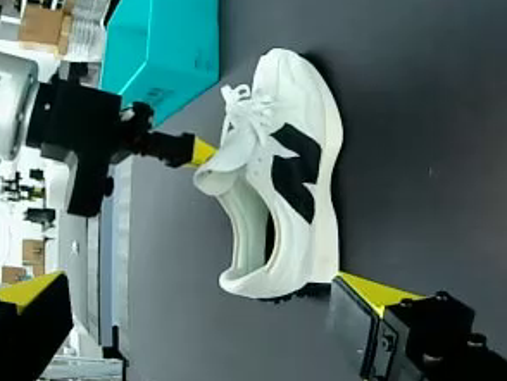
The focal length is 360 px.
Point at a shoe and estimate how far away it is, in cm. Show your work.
Pixel: (283, 123)
Edge pixels: (199, 171), (330, 176)
Apparent size = √((330 - 199)² + (176 - 171)²) = 131 px
Actual size ≈ 14.0 cm
Distance = focal length × actual size / apparent size = 360 × 14.0 / 131 = 38.5 cm
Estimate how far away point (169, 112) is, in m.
0.798
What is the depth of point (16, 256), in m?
3.975
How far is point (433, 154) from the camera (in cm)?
27.7
